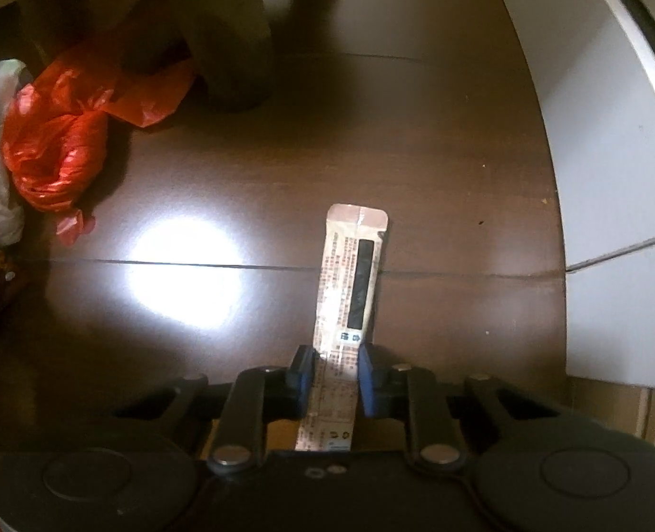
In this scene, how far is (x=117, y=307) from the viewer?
0.184 metres

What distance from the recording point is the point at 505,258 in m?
0.186

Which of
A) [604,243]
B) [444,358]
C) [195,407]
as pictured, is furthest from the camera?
[444,358]

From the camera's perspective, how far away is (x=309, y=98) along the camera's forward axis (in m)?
0.201

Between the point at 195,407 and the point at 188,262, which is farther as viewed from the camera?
the point at 188,262

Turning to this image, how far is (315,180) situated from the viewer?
192 mm

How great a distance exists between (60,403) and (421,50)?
1.138 feet

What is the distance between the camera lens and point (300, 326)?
0.181 m

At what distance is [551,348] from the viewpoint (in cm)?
17.5

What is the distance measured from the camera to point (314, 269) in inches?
7.32

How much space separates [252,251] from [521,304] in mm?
155

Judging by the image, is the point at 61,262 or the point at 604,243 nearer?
the point at 604,243

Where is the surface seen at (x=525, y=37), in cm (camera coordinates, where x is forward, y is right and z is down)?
(19.1, 14.7, -17.1)

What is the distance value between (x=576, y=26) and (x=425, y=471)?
21.8 cm

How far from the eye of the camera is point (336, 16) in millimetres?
211

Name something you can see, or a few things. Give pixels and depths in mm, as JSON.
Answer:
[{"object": "long tan stick-pack wrapper", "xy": [350, 279], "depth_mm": 169}]

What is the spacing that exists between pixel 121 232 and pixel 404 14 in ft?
0.823

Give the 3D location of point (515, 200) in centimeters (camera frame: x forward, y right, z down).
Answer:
(19.0, 11.4, -4.0)
